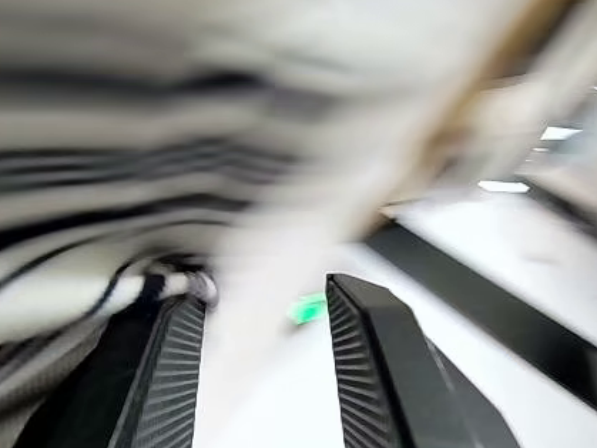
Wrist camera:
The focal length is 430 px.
what depth is the surface at x=200, y=324 at
In metres, please. Just the number. 0.087
For this image, determine the depth of the surface at x=118, y=298. In metres, please. Just the number. 0.078
In terms of depth, which comes first from the camera: the surface at x=167, y=276 or the surface at x=485, y=400? surface at x=485, y=400
Guess how far the surface at x=27, y=274 is from the lens. In metres, please. Just the number. 0.066
Identify the one closer to the camera: the surface at x=385, y=377 or the surface at x=328, y=286. surface at x=385, y=377
